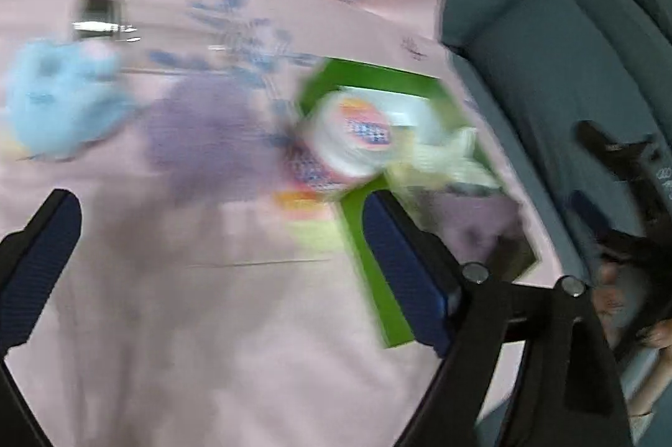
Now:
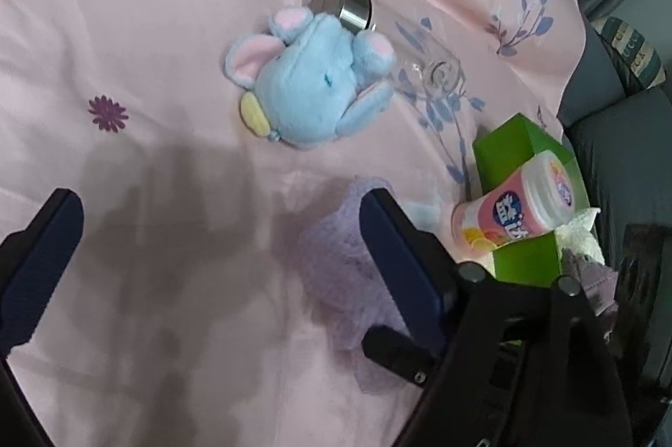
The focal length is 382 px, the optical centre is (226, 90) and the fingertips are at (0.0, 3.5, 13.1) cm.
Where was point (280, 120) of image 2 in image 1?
[20, 141]
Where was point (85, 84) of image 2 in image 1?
out of view
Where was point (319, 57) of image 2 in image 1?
[25, 80]
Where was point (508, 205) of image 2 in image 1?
[299, 162]
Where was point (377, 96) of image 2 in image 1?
[105, 97]
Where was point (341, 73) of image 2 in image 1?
[64, 86]
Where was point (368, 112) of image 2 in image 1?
[104, 112]
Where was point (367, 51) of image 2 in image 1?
[79, 60]
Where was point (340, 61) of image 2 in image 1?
[59, 76]
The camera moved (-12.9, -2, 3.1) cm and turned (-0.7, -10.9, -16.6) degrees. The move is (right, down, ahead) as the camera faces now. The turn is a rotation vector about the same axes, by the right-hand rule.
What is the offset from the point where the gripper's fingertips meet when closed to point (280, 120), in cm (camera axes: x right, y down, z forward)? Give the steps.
Match in image 1: (20, 141)
Lens distortion: too large to triangulate
Estimated depth ≈ 22.3 cm
Right of the camera = (x - centre x) * depth / focal length = (280 - 226) * 22.3 / 382 = 3.2 cm
Down from the camera = (y - centre y) * depth / focal length = (120 - 90) * 22.3 / 382 = 1.8 cm
Offset = (right, down, depth) - fingertips = (3.2, 1.8, 22.3) - (0.0, 3.5, 13.1) = (3.2, -1.7, 9.2) cm
Between the fingers? no
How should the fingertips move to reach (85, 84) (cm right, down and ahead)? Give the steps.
Match in image 1: out of view, so can't triangulate
Estimated depth ≈ 21.3 cm
Right of the camera ≈ -8.2 cm
Down from the camera ≈ -0.3 cm
Offset = (right, down, depth) - fingertips = (-8.2, -0.3, 21.3) - (0.0, 3.5, 13.1) = (-8.2, -3.8, 8.2) cm
Between the fingers? no
